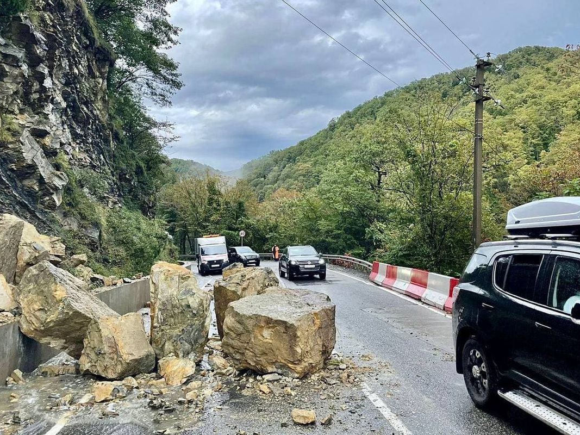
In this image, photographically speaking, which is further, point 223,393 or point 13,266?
point 13,266

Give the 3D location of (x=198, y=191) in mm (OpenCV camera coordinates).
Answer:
(-12143, -3405, 58061)

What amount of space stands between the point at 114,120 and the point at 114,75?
4.96 meters

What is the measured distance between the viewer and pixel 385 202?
2536 cm

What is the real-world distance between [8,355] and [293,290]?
4.74m

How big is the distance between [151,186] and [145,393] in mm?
32101

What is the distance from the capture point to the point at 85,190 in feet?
70.6

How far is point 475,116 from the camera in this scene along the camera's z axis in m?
15.6

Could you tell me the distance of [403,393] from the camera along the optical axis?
5789mm

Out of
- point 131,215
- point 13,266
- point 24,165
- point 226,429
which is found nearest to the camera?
point 226,429

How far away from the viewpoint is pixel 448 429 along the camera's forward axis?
4658mm

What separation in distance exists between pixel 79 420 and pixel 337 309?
27.8 ft

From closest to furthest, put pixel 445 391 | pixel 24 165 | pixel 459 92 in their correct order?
pixel 445 391 → pixel 24 165 → pixel 459 92

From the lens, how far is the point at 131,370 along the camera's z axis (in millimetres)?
6672

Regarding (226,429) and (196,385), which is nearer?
(226,429)

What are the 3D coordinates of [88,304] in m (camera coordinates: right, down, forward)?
(-3.47, 1.50, 7.56)

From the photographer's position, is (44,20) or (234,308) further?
(44,20)

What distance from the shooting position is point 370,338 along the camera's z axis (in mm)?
9037

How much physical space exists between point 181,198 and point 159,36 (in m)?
26.0

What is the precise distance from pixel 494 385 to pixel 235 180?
61.0m

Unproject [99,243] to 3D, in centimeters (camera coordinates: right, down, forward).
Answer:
(-807, 110, 1861)

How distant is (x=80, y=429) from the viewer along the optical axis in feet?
16.1

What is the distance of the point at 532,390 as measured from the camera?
4359 millimetres
